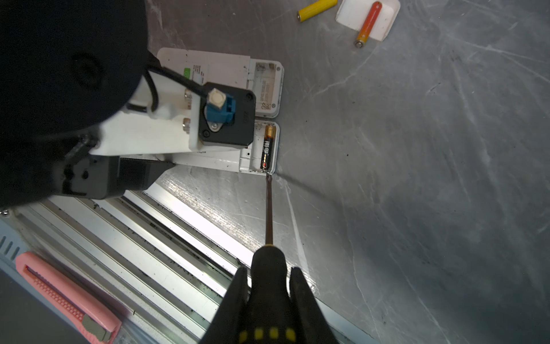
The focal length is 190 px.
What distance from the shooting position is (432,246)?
0.194 meters

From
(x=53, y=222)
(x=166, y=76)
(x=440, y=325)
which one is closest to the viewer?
(x=166, y=76)

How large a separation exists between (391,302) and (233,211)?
7.26 inches

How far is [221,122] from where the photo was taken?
0.106 meters

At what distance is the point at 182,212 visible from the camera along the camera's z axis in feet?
0.718

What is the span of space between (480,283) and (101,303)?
39.4 centimetres

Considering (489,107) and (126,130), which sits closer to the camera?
(126,130)

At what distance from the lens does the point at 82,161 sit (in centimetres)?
11.6

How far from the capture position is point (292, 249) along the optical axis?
205 millimetres

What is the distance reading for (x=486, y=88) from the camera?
19.6 cm

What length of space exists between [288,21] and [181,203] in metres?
0.226

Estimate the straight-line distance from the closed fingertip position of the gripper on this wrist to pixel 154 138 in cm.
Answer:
9.0

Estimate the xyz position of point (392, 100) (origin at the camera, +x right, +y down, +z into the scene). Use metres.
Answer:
(0.130, -0.065, 0.203)

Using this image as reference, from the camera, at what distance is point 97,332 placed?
0.651 ft

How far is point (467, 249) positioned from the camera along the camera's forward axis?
0.192 m

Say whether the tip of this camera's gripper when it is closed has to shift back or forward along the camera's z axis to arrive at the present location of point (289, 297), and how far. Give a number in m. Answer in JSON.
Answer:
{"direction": "back", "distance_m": 0.018}

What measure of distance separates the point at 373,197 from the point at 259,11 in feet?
0.750

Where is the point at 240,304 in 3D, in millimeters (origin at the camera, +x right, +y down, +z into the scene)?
(-10, 47, 71)

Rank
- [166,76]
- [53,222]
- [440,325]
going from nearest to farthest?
[166,76] → [440,325] → [53,222]

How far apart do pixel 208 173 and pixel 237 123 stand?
11.9 cm

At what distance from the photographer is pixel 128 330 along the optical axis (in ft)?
0.703

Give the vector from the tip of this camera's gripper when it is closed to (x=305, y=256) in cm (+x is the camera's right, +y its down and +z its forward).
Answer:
(4.0, 3.9, 10.9)

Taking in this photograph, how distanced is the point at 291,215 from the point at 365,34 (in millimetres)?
192

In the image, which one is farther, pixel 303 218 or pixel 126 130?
pixel 303 218

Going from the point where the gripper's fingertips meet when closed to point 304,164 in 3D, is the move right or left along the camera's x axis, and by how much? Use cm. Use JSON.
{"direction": "right", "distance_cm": 4.0}

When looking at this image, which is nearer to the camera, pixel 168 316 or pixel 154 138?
pixel 154 138

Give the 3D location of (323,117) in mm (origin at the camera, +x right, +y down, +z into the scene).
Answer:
(59, -49, 208)
